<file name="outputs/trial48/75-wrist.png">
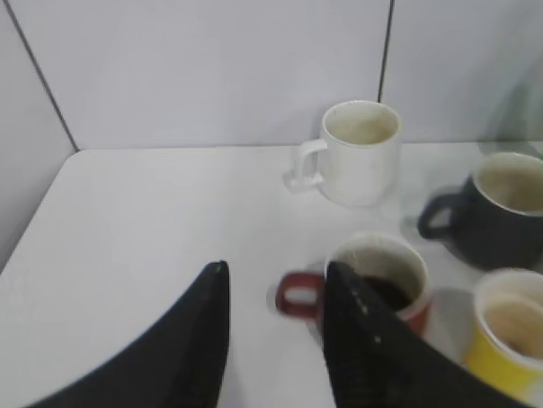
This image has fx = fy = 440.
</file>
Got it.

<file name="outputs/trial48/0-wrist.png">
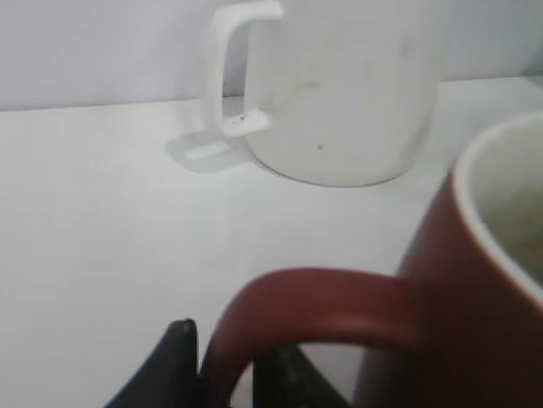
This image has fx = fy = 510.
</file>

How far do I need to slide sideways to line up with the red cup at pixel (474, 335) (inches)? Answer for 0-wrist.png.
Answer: right 1.4 inches
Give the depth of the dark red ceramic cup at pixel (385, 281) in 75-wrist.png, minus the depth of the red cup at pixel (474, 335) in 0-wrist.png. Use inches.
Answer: 11.4 inches
